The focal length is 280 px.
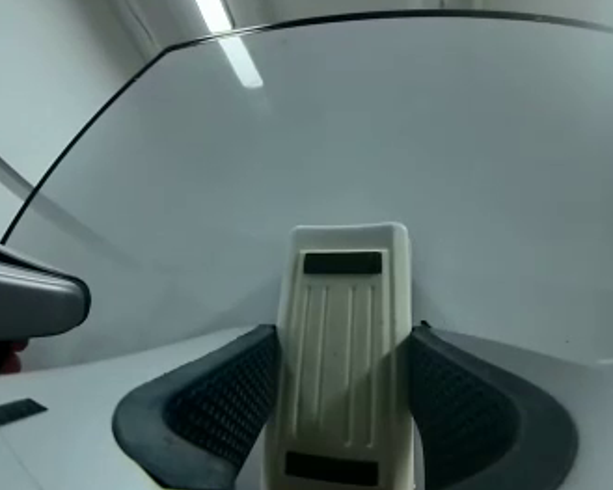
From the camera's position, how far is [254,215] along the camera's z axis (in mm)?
197

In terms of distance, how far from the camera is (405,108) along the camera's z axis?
0.200m

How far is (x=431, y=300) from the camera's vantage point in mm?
134

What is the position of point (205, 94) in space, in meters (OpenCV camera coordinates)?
(-0.133, -0.183, 0.317)

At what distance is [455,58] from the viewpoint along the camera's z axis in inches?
8.31

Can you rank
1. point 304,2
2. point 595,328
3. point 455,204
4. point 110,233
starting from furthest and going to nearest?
point 304,2, point 110,233, point 455,204, point 595,328

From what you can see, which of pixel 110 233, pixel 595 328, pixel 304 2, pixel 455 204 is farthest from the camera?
pixel 304 2

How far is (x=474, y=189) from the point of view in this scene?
0.494 ft

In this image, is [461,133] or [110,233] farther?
[110,233]

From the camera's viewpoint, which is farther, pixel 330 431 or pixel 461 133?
pixel 461 133

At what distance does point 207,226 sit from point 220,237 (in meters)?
0.018

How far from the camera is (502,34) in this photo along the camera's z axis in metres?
0.209

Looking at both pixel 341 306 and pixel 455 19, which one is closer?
pixel 341 306

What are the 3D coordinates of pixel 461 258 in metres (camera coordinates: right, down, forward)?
(0.082, 0.009, 0.137)

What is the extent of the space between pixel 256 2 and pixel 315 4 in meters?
0.499

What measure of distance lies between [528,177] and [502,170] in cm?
1.8

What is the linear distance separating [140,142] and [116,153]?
4.1 cm

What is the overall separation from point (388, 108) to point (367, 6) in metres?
2.134

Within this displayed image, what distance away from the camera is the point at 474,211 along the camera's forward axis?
14.5 centimetres

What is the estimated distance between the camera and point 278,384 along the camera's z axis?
0.358ft

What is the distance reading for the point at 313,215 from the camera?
18.1 cm

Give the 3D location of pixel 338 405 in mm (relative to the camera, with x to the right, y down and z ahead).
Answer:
(10, 62, 104)

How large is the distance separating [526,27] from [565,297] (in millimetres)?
324
